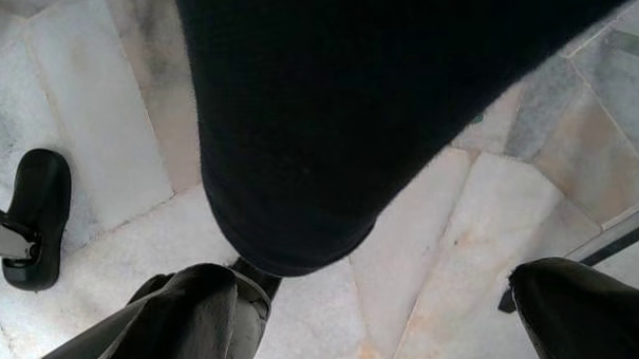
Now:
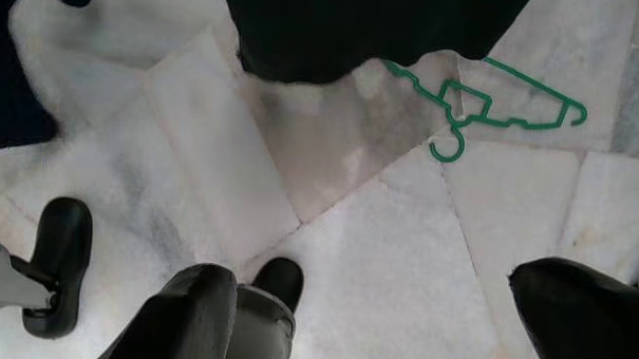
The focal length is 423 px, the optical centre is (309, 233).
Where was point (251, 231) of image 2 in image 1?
[124, 195]
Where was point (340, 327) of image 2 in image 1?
hidden
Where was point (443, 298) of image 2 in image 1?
[313, 284]
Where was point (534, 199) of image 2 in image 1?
[419, 195]
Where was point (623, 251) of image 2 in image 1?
[505, 258]
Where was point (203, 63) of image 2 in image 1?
[87, 18]
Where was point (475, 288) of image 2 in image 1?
[348, 278]
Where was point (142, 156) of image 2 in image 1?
[17, 107]
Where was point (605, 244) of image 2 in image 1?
[488, 249]
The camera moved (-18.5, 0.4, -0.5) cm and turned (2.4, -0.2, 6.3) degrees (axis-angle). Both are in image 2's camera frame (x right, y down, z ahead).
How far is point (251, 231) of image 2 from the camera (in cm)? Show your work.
In image 1: (124, 195)
Lens distortion: small
With the camera's turn undone = (124, 195) rotated by (-2.4, 0.2, -6.3) degrees = (124, 233)
Disparity in x = 124 - 251 = -127 px
Pixels from centre = 124 - 309 = -185 px
Depth = (focal length × move right - pixels from centre × move ahead) / disparity = (423 × (-18.5) - (-185) × (-0.5)) / (-127) = (-7825.5 - 92.5) / (-127) = -7918 / (-127) = 62.3 cm
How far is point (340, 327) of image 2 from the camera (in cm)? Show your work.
In image 1: hidden, so can't triangulate
Estimated depth ≈ 63.1 cm
